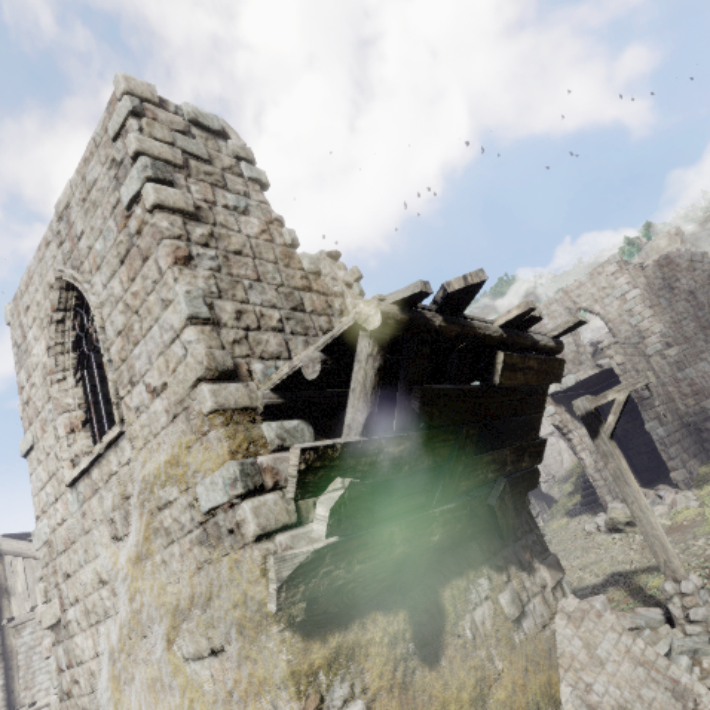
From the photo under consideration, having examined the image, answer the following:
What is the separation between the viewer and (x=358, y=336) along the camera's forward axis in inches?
197

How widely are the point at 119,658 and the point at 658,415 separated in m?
20.6

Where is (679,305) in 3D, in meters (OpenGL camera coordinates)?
(15.80, 2.40, -22.49)

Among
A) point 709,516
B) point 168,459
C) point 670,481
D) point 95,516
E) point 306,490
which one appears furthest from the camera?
point 670,481

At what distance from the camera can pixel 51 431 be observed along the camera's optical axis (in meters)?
8.25

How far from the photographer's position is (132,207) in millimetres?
6494

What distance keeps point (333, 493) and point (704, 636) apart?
310 inches

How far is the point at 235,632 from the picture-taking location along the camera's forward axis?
15.1ft

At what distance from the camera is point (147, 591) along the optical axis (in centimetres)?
580

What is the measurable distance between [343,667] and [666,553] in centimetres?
677

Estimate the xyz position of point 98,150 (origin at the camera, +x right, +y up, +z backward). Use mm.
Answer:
(-3796, 3026, -7336)

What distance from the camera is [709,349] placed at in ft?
70.8

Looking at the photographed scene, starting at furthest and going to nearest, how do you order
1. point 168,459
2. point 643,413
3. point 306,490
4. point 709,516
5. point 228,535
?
1. point 643,413
2. point 709,516
3. point 168,459
4. point 228,535
5. point 306,490

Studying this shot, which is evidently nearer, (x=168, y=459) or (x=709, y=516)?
(x=168, y=459)

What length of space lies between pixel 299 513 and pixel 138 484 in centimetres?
232

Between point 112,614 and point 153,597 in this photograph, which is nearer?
point 153,597

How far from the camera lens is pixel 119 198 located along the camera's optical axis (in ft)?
22.3

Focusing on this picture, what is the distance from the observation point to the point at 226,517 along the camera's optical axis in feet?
15.8

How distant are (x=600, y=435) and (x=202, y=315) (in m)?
7.65

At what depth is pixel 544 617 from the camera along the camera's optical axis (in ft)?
23.5

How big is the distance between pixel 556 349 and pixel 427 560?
13.8ft

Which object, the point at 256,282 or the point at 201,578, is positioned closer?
the point at 201,578

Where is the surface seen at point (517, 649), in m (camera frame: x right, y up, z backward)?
(2.25, -4.08, -6.37)
